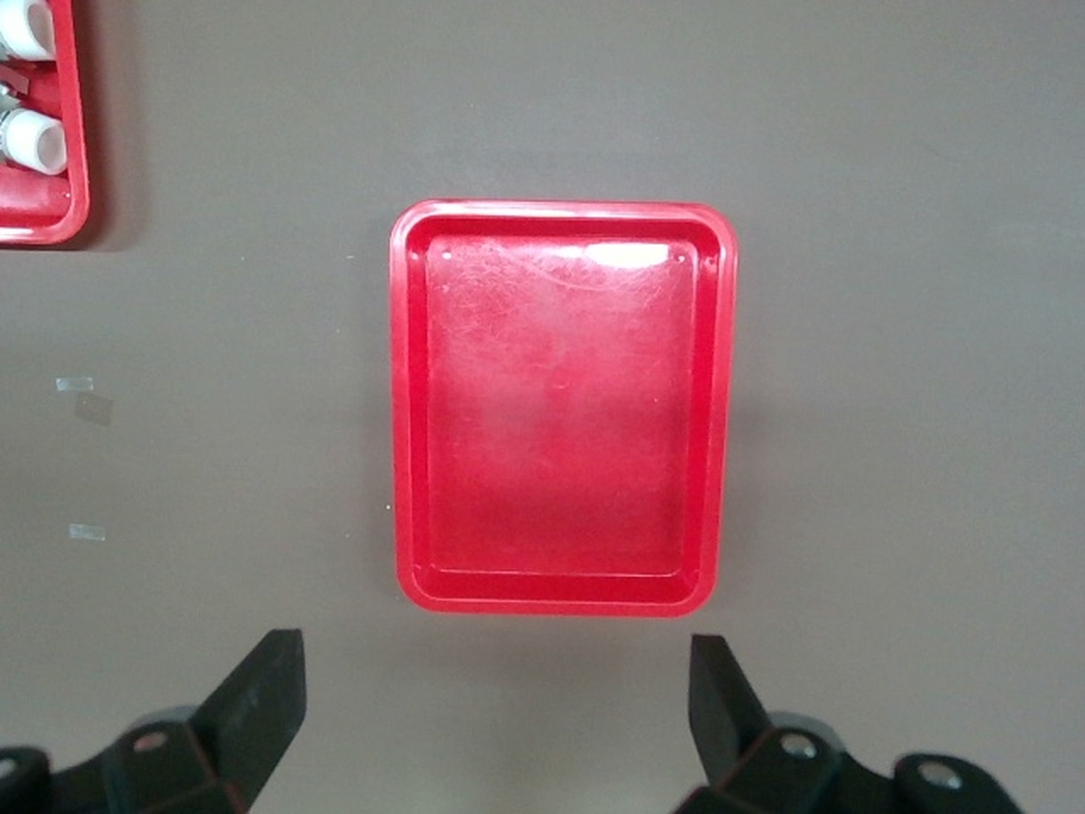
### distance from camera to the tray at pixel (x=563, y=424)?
54.7 cm.

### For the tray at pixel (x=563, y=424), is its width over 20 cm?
Yep.

